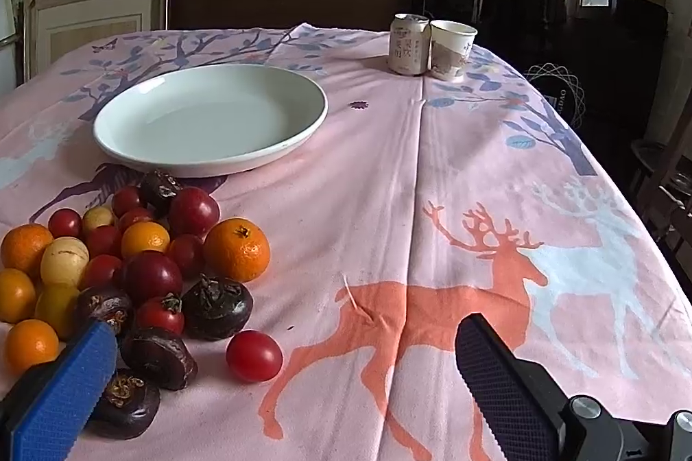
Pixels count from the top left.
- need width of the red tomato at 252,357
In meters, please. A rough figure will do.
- 0.03 meters wide.
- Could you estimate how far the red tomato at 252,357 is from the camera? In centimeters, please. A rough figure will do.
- 22 centimeters, roughly.
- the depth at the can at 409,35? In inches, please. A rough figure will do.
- About 23 inches from the camera.
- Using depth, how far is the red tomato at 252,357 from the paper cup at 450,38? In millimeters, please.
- About 539 millimeters, straight-line.
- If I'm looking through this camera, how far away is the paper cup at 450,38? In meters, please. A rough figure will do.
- Close to 0.56 meters.
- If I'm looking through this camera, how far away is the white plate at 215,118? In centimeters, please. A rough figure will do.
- Its depth is about 49 centimeters.
